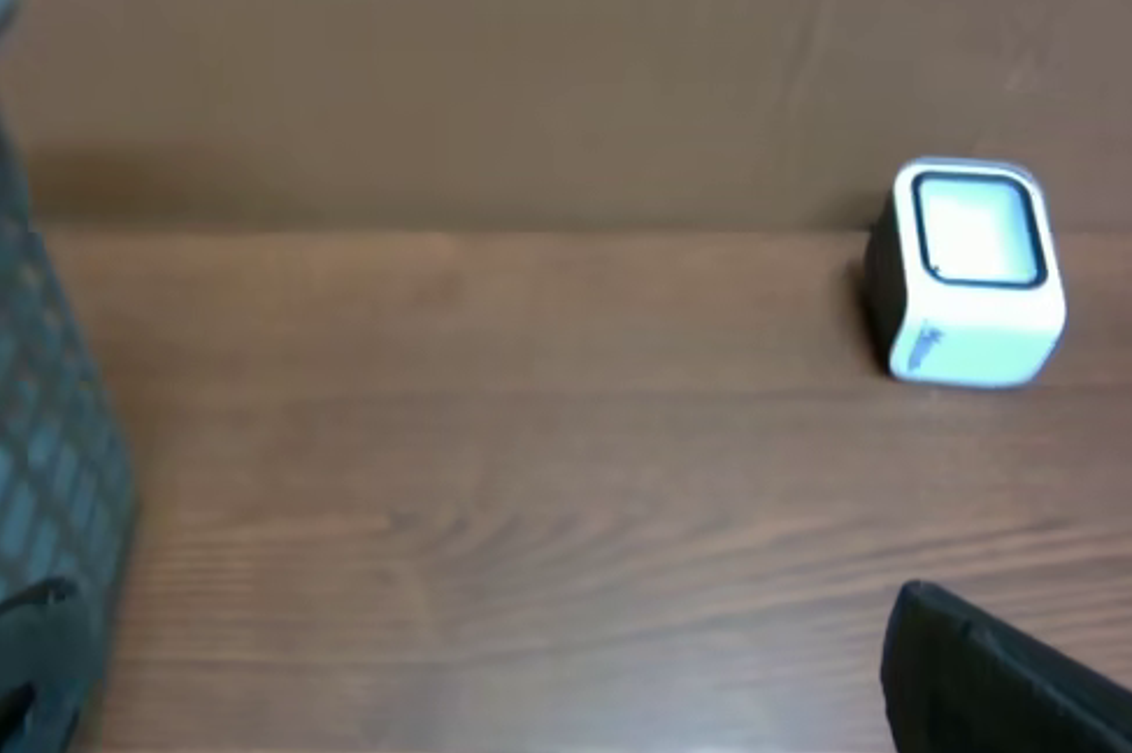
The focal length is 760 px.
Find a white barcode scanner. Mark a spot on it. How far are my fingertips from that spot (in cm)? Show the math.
Where the fingertips would meet: pixel (471, 622), depth ≈ 9.5 cm
White barcode scanner: pixel (968, 307), depth ≈ 43.8 cm
Ahead = object depth - fingertip depth = 43.8 - 9.5 = 34.3 cm
Right of the fingertips ≈ 28.7 cm
Down from the fingertips ≈ -6.2 cm
Total distance = sqrt(ahead^2 + right^2 + down^2) = sqrt(34.3^2 + 28.7^2 + (-6.2)^2) = 45.2 cm
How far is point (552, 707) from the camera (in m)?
0.346
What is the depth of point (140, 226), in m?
0.591
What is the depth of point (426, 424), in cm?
45.7
